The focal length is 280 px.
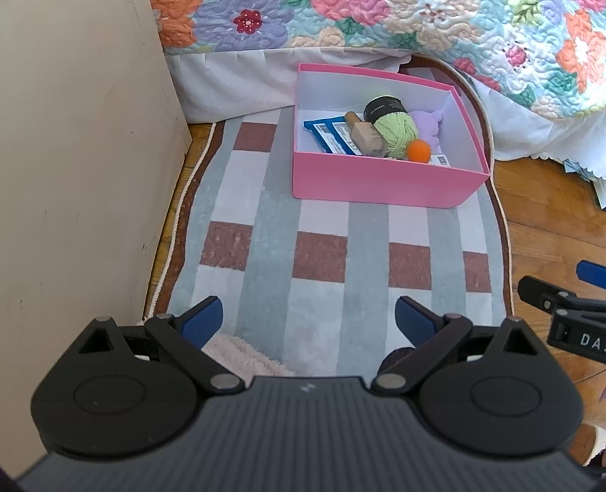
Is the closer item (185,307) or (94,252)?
(94,252)

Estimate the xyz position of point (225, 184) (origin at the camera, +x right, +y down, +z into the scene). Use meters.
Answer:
(-0.125, -0.078, 0.425)

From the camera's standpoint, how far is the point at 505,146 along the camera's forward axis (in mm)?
467

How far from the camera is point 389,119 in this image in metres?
0.41

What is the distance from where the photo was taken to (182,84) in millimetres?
399

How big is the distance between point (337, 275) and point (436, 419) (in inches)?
13.21

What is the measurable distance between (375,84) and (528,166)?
1.436 ft

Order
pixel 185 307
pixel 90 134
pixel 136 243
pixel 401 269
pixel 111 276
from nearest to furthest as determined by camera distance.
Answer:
1. pixel 90 134
2. pixel 111 276
3. pixel 136 243
4. pixel 185 307
5. pixel 401 269

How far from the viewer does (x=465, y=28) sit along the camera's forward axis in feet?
0.97

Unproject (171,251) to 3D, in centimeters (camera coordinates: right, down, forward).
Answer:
(-19.5, 2.4, 37.6)

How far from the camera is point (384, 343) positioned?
34.6 cm

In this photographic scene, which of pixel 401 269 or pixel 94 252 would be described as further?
pixel 401 269

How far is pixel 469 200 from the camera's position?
0.45 m

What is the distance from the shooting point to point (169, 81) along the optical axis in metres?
0.33

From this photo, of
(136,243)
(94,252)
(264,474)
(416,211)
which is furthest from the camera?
(416,211)

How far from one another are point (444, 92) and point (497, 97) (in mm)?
110

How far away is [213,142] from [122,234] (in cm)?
24.5

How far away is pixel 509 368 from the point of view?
0.06m

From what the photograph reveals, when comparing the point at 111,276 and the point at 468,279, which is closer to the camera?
the point at 111,276

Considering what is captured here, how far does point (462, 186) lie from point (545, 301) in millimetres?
273

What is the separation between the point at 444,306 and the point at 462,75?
0.41 m

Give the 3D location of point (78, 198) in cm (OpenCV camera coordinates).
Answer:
(-20.9, -3.3, 19.7)

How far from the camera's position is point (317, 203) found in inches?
16.61
